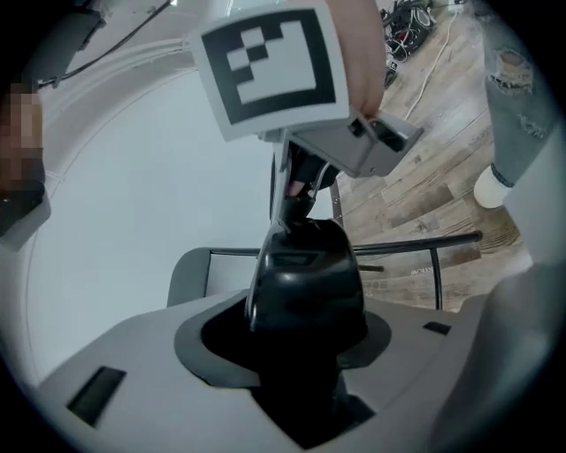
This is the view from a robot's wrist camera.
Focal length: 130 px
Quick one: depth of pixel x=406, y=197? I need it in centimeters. It's about 45 cm away.
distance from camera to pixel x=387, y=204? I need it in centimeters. I'd say 54 cm.
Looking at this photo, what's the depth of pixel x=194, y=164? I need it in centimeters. Its depth is about 67 cm.
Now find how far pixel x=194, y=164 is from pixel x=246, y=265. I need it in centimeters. Around 67 cm.
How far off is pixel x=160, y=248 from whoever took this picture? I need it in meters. Looks like 0.47 m.
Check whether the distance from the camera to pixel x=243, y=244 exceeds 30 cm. yep
